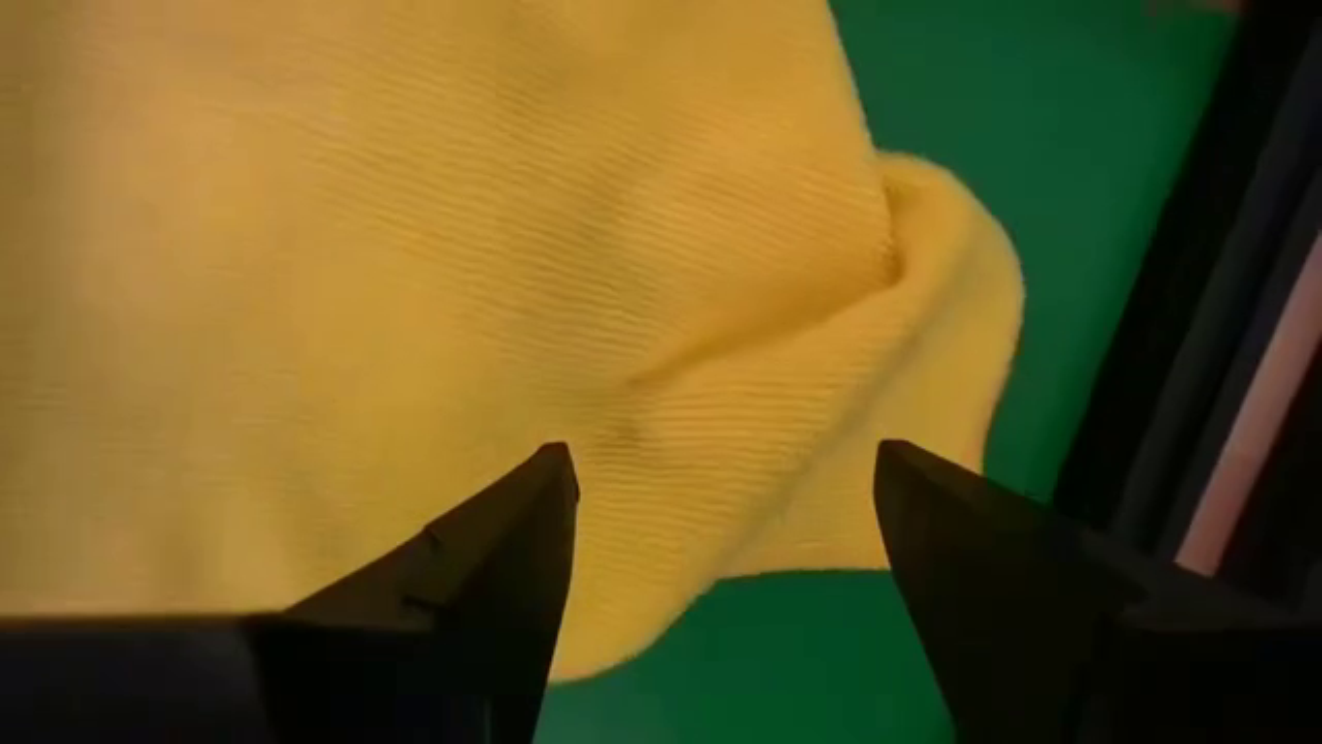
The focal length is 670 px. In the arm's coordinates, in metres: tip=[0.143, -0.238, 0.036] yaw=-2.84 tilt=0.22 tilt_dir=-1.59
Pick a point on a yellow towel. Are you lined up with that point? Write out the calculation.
Yellow towel: at (416, 271)
Spot straight below the gripper: (708, 453)
Error right in the image ≈ -0.054 m
Error up in the image ≈ 0.034 m
Image right, in the arm's axes = (cos(yaw), sin(yaw)) = (cos(-2.84), sin(-2.84)) = (-0.955, -0.297)
Image up, in the arm's axes = (-sin(yaw), cos(yaw)) = (0.297, -0.955)
Move = error right · image right + error up · image up = -0.054 · (-0.955, -0.297) + 0.034 · (0.297, -0.955) = (0.062, -0.016) m
New position = tip + move = (0.143, -0.238) + (0.062, -0.016) = (0.205, -0.254) m
Length of the move = √(0.062² + (-0.016)²) = 0.064 m
Lined up (within 0.02 m)? 0.064 ≥ 0.02, so no
